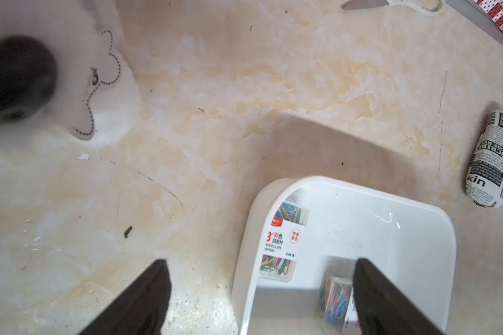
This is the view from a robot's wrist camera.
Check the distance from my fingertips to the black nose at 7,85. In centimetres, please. About 9.3cm from the black nose at 7,85.
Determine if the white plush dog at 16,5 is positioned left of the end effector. yes
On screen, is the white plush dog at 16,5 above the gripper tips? Yes.
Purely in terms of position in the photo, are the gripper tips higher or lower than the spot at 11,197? In the photo, the gripper tips appear lower than the spot at 11,197.
